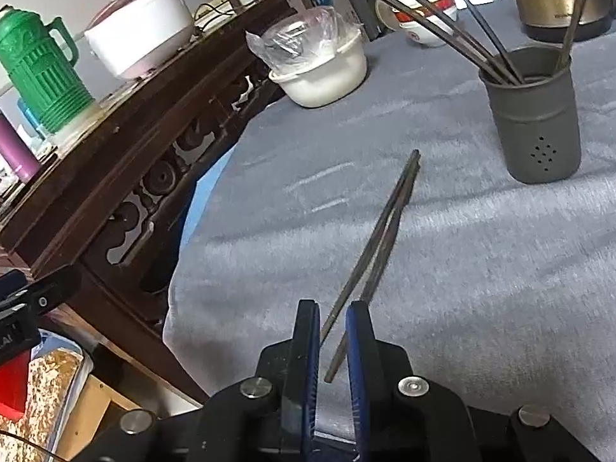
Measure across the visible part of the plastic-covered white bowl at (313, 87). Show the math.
Actual span: about 15.4 cm
Edge pixels: (286, 93), (366, 57)
Span in pixels = sqrt((366 - 286)^2 + (93 - 57)^2) = 88 px
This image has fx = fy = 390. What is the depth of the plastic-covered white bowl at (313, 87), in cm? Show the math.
Depth = focal length * actual span / span in pixels = 390 * 15.4 / 88 = 68.2 cm
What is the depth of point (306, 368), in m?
0.089
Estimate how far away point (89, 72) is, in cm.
146.6
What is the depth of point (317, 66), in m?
0.596
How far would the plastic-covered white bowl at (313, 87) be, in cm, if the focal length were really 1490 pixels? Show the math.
Depth = focal length * actual span / span in pixels = 1490 * 15.4 / 88 = 260.8 cm
